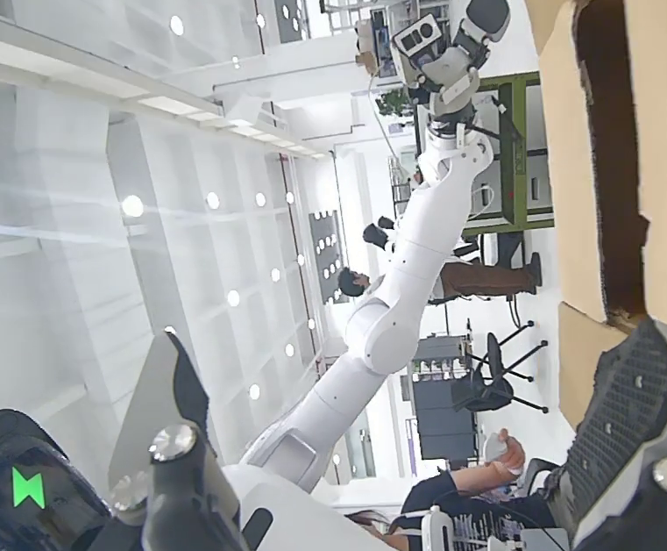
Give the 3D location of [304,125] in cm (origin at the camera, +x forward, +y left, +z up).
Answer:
(713.7, 47.5, 242.9)

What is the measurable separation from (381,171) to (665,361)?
6.73 meters

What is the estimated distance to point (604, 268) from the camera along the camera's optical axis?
0.28 meters

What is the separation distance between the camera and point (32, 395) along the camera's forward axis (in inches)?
152.78

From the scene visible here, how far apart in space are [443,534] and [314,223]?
6439 mm

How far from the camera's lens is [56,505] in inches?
20.49

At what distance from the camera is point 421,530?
3.340 feet

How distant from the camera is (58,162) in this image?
4.28m

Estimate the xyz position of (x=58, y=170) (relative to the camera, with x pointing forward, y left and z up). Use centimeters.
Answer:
(428.8, 254.6, 96.3)

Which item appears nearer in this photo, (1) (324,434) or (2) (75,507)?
(2) (75,507)

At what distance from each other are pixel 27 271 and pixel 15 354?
28.11 inches

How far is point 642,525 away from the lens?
2.06 inches

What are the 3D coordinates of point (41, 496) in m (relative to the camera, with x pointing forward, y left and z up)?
(0.521, 0.354, -0.265)

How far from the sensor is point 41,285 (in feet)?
13.39

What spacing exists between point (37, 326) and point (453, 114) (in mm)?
4483

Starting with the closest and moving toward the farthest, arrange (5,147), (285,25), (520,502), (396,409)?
(520,502), (5,147), (396,409), (285,25)

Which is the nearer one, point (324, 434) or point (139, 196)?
point (324, 434)

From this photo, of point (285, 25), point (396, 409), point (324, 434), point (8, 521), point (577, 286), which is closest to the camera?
point (577, 286)

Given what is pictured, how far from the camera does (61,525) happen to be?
511 mm

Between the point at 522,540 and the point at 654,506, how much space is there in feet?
3.82

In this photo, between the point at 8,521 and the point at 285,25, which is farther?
the point at 285,25

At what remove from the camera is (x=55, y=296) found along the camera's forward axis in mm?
4192
